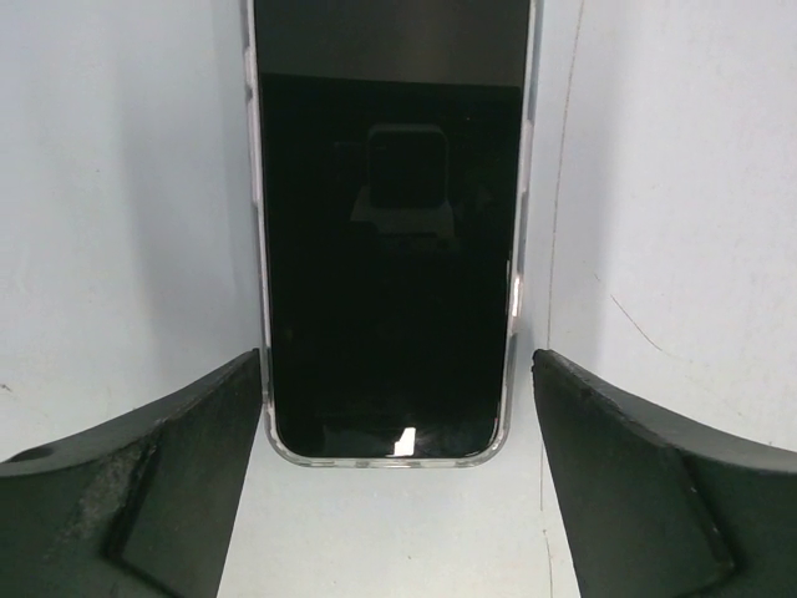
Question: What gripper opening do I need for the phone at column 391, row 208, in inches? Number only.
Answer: 2.9

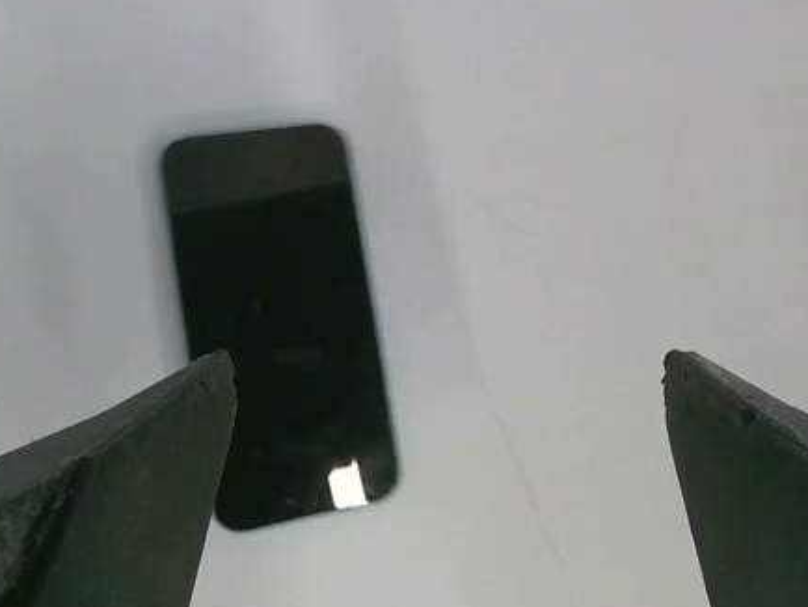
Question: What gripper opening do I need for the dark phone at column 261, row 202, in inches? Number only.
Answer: 2.6

